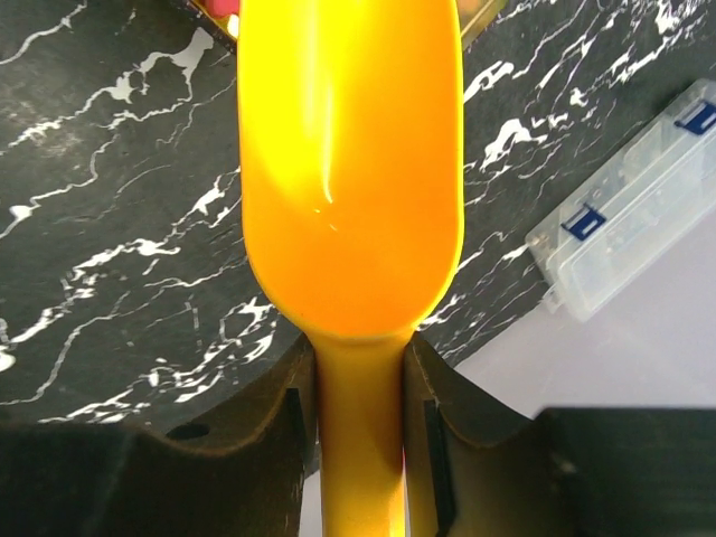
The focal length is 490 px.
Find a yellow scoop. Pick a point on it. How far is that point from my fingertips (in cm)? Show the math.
Where the fingertips would meet: at (360, 335), depth: about 14.9 cm
Yellow scoop: at (347, 62), depth: about 13.9 cm
Ahead = object depth - fingertip depth = 13.9 - 14.9 = -1.0 cm
Right of the fingertips: about -0.4 cm
Down from the fingertips: about -8.0 cm
Straight-line distance = sqrt(ahead^2 + right^2 + down^2) = sqrt((-1.0)^2 + (-0.4)^2 + (-8.0)^2) = 8.1 cm
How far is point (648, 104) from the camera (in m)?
0.382
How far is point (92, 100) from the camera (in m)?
0.193
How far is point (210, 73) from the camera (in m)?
0.209
